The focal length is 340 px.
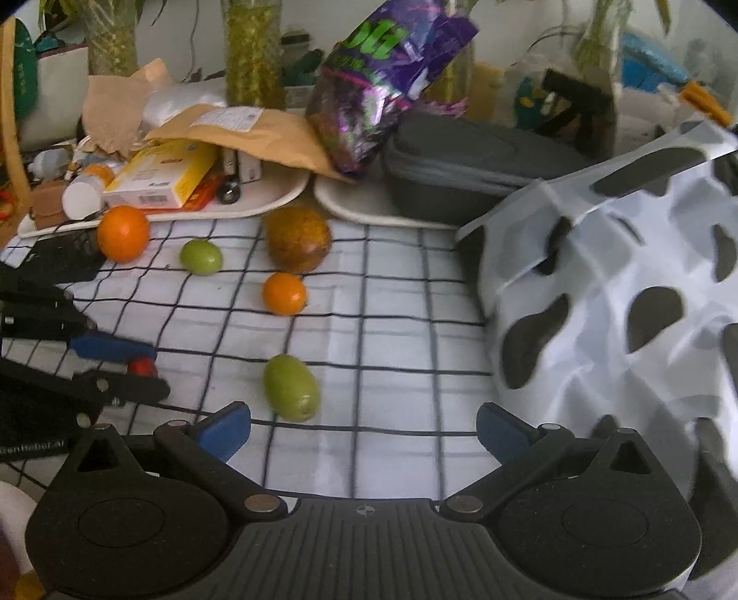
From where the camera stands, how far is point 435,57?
25.5cm

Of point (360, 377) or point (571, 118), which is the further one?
point (571, 118)

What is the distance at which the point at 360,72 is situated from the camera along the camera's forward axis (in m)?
0.25

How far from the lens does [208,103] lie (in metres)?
0.32

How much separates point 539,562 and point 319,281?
23.0 centimetres

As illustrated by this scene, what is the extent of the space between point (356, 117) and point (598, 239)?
0.23 metres

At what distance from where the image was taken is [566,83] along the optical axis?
265 mm

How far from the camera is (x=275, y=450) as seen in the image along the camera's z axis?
0.564ft

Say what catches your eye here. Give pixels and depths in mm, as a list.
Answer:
- green fruit (291, 388): 173 mm

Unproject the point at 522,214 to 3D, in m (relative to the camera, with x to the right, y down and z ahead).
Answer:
(0.106, -0.072, 0.208)

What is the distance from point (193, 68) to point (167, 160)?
0.70m

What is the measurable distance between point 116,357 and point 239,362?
0.257 ft

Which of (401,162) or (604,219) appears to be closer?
(604,219)

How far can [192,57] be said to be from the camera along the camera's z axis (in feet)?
2.15

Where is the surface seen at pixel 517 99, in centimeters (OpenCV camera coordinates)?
(18.3, -26.7, 32.3)

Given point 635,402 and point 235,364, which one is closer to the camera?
point 635,402

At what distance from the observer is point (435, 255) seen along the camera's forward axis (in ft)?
0.89

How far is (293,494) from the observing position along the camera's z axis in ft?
0.52
